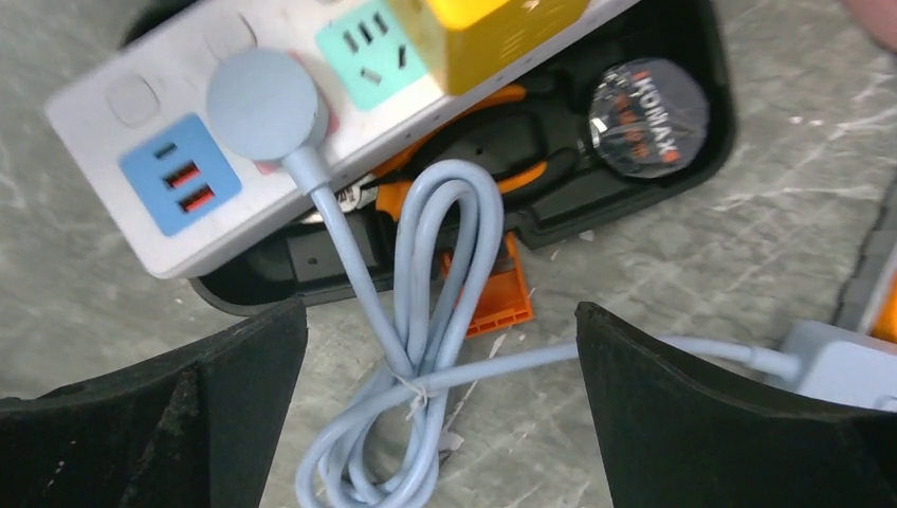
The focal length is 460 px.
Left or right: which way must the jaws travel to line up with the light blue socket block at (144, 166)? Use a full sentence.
Relative to my fingers, the light blue socket block at (144, 166) is on my left.
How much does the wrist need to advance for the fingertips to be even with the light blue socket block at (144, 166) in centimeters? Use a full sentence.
Only counting the approach direction, the light blue socket block at (144, 166) is forward of the fingertip plane by 4.7cm.
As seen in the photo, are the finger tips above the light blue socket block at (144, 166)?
No.
